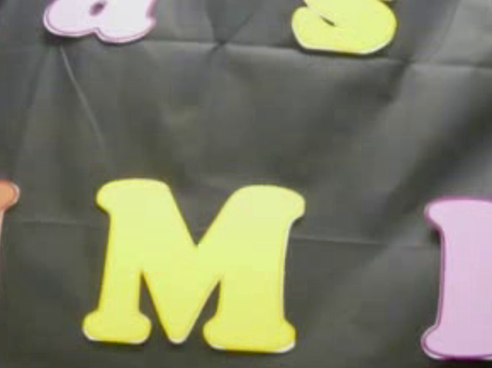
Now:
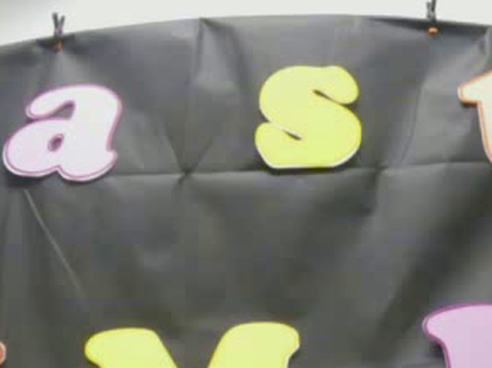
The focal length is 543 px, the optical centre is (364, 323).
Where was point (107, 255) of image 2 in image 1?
[132, 111]
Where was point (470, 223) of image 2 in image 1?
[487, 124]
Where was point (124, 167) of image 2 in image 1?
[161, 33]
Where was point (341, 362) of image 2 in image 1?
[342, 233]
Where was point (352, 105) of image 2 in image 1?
[390, 2]
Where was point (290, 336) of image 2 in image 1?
[297, 203]
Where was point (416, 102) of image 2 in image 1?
[454, 9]
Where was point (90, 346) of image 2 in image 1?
[102, 194]
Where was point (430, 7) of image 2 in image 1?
out of view
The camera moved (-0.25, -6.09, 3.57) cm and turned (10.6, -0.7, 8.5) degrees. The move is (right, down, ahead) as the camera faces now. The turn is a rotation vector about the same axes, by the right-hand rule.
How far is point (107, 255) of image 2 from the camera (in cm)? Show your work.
Same point in image 1: (132, 111)
Lens distortion: too large to triangulate
Depth ≈ 83.6 cm
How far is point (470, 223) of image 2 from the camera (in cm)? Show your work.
Same point in image 1: (487, 124)
Lens distortion: too large to triangulate
Depth ≈ 93.4 cm
